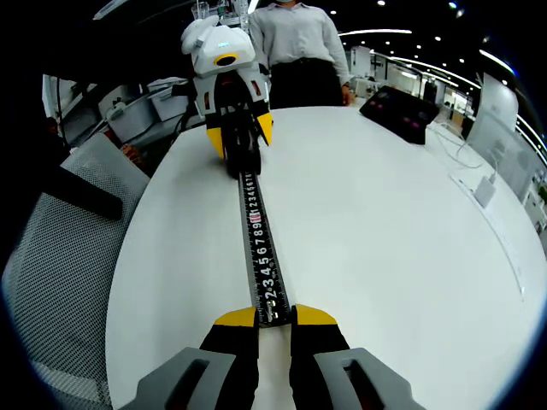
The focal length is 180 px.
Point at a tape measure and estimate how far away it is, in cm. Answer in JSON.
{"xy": [272, 305], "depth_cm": 11.9}
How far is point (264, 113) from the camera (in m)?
0.232
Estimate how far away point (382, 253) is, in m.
0.153
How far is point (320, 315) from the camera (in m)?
0.084
